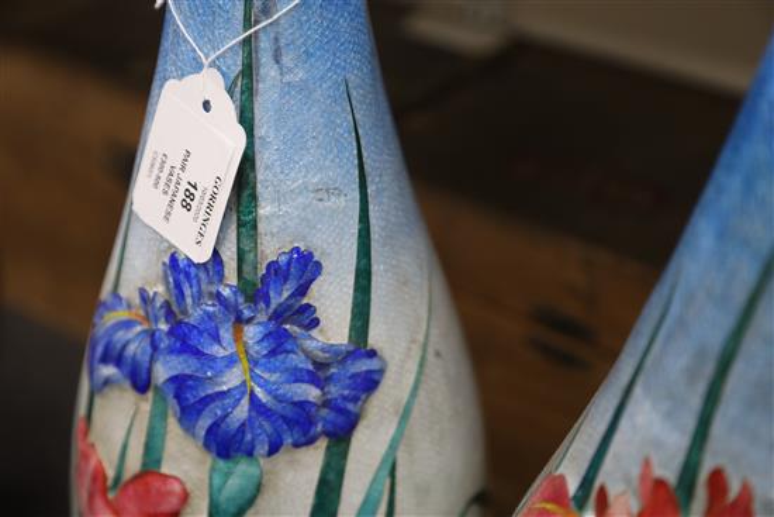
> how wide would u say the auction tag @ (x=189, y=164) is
~2.3 centimeters
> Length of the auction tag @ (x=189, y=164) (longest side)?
~4.4 centimeters
